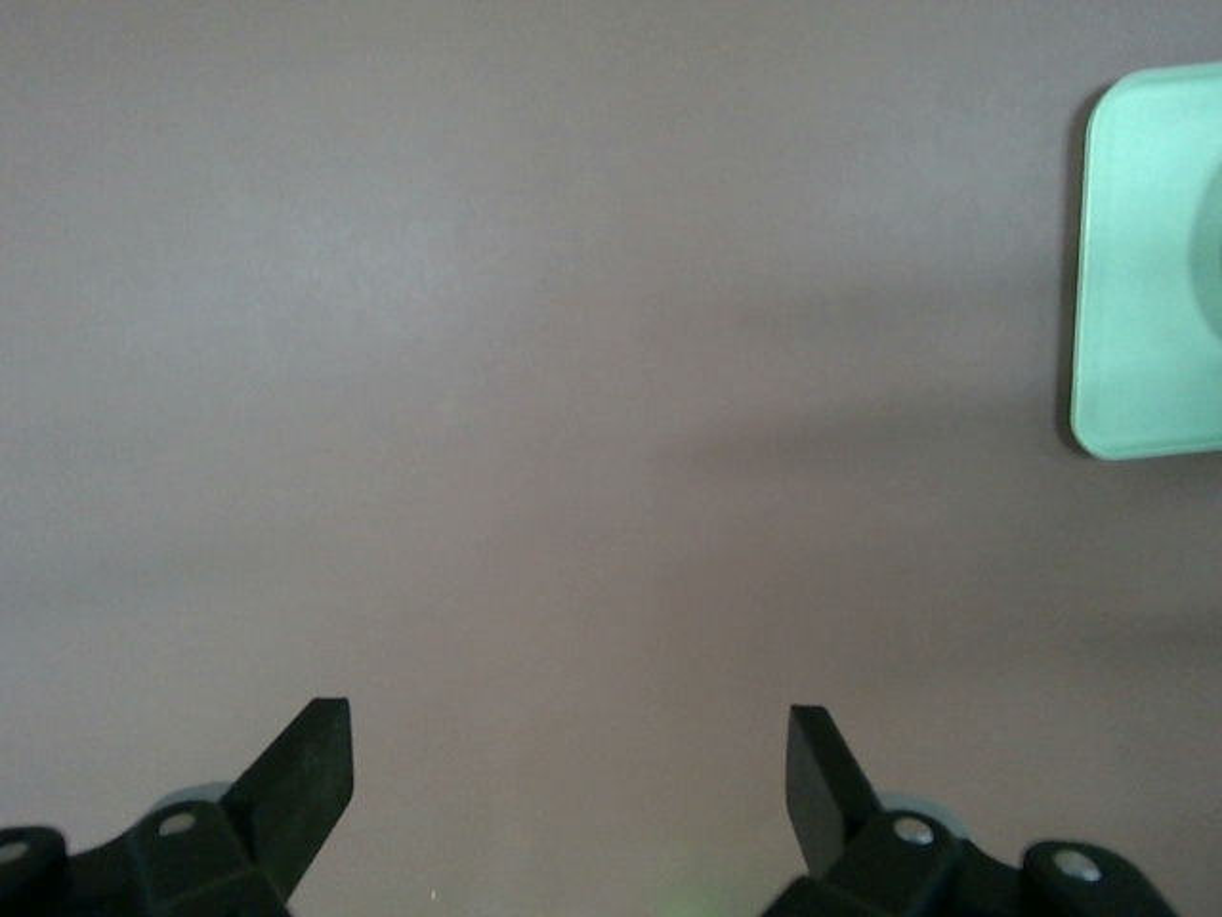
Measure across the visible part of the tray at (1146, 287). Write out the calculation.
Real size ≈ 27.0 cm
Opposite edges: (1140, 71), (1140, 457)
Size in pixels = 457 - 71 = 386 px
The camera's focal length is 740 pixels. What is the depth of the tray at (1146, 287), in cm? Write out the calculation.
Distance from the camera = focal length * real size / size in pixels = 740 * 27.0 / 386 = 51.8 cm
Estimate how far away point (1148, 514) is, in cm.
57.0
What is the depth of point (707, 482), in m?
0.557
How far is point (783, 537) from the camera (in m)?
0.567
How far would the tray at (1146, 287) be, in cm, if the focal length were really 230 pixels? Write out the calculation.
Distance from the camera = focal length * real size / size in pixels = 230 * 27.0 / 386 = 16.1 cm
